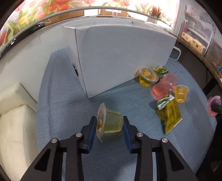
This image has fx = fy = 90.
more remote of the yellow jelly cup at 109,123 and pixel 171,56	pixel 171,56
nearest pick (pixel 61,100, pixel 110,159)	pixel 110,159
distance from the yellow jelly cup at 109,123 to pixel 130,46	0.113 metres
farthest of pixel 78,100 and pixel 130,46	pixel 78,100
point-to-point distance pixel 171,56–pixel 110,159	0.442 metres
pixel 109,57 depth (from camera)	0.108 metres
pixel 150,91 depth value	0.174 metres
